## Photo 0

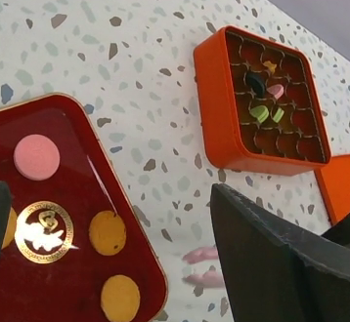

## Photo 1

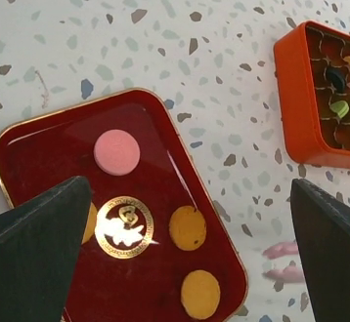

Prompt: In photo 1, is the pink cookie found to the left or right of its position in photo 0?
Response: right

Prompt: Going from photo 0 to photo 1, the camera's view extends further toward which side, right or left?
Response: left

